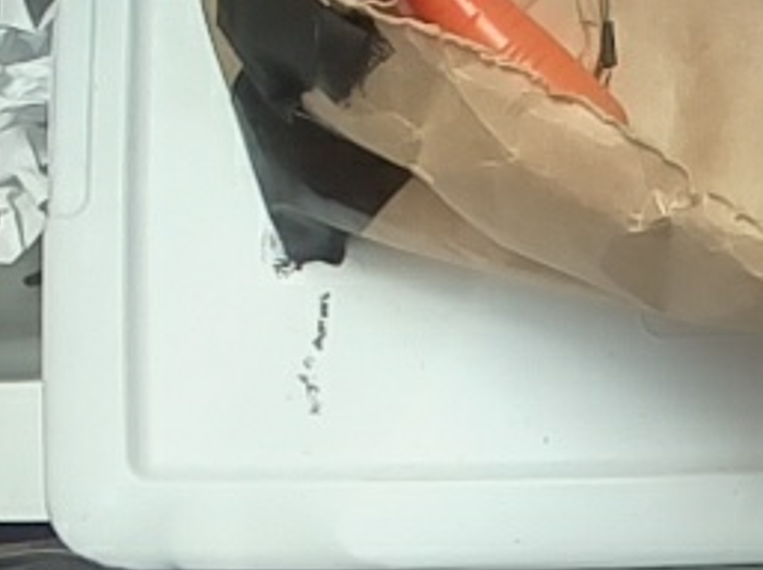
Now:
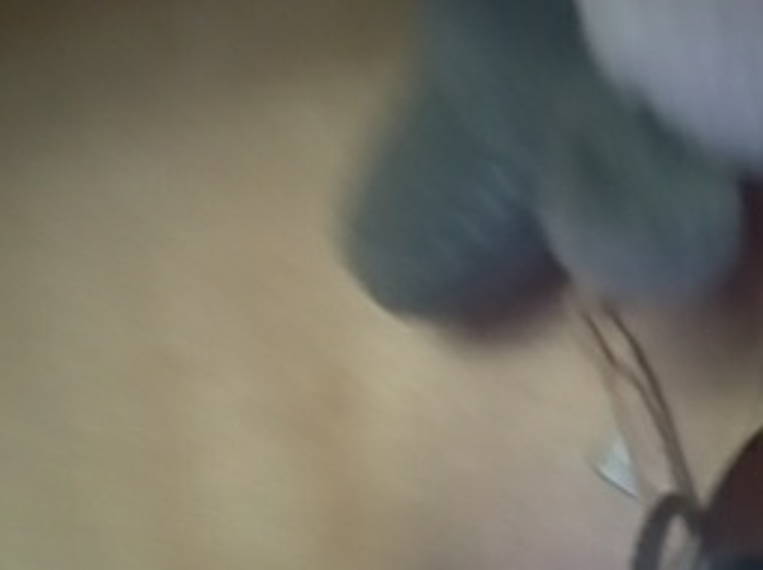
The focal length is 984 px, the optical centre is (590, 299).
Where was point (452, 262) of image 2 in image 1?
out of view
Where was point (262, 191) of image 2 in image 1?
out of view
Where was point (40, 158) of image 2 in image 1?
out of view
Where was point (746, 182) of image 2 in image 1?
out of view
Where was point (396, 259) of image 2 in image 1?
out of view
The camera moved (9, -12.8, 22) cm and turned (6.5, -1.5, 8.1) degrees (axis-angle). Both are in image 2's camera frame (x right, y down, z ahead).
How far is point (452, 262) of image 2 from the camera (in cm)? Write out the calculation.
In image 1: out of view, so can't triangulate
Depth by eye ≈ 8.5 cm
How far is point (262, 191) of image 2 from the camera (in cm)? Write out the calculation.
In image 1: out of view, so can't triangulate
Depth by eye ≈ 10.5 cm
